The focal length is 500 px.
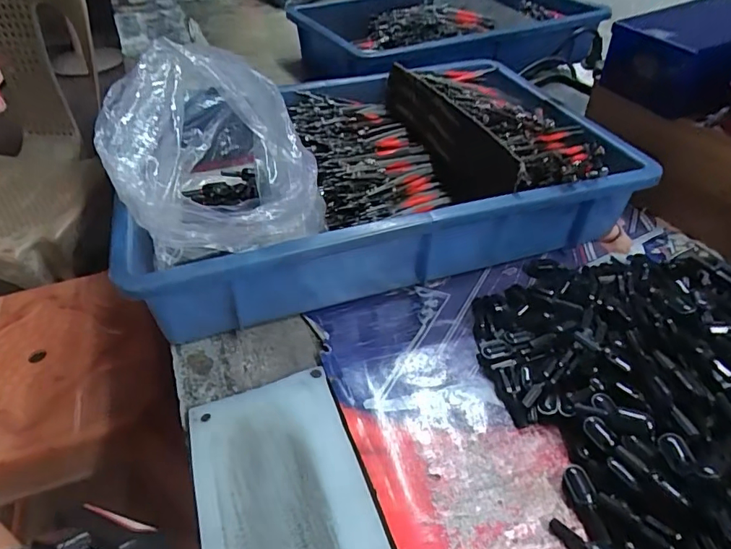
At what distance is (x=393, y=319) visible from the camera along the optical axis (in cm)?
39.7

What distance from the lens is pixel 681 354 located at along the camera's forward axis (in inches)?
12.08

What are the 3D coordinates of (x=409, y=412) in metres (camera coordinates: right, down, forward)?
(0.029, 0.092, 0.331)

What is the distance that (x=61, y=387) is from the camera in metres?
0.574

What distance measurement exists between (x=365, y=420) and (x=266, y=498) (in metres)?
0.077

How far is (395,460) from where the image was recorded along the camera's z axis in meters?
0.307

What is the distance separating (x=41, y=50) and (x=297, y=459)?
3.867ft

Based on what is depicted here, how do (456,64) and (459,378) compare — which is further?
(456,64)

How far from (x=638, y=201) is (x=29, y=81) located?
3.950 ft

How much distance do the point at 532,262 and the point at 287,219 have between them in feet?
0.760

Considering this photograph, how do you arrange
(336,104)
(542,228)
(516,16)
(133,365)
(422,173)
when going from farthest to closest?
(516,16) > (133,365) > (336,104) > (422,173) > (542,228)

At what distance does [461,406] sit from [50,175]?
1.150 metres

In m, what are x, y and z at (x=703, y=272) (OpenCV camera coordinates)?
(0.263, -0.001, 0.388)

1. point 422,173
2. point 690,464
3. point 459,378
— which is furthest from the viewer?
point 422,173

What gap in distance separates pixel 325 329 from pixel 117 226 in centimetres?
16.6

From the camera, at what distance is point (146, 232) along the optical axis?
336mm

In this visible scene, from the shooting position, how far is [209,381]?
35.3 centimetres

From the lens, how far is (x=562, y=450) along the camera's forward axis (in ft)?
1.032

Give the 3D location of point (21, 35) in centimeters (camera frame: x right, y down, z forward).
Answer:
(-72.6, -50.3, 105.1)

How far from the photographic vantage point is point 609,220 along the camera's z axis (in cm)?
45.1

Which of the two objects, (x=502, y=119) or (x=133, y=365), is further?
(x=133, y=365)

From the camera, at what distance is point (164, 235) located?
1.086 feet

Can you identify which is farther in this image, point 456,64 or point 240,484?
point 456,64
